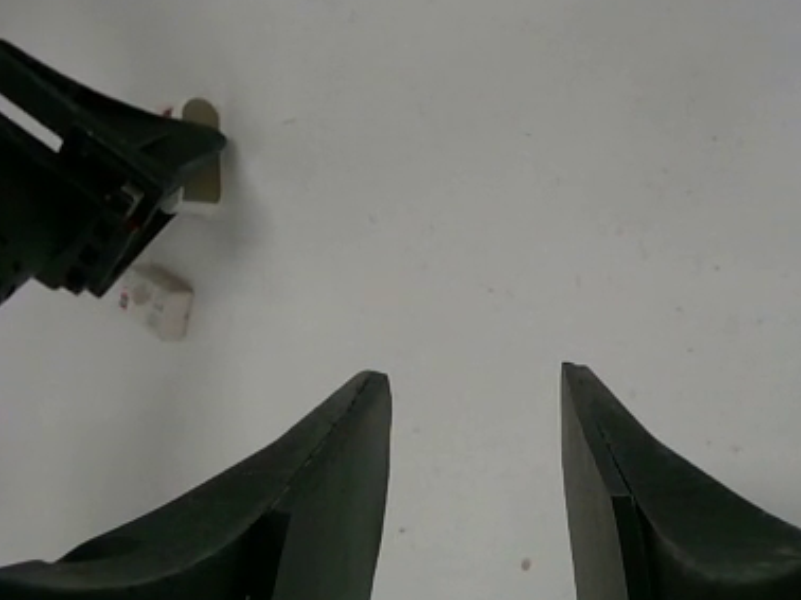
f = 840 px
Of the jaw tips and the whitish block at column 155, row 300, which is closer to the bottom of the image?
The jaw tips are closer to the bottom edge than the whitish block at column 155, row 300.

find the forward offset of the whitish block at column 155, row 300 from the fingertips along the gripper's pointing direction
22.2 centimeters more.

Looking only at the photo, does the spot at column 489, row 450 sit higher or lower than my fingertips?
The spot at column 489, row 450 is lower in the photo.

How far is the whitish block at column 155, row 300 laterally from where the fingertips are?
Probably 19.6 centimeters left.

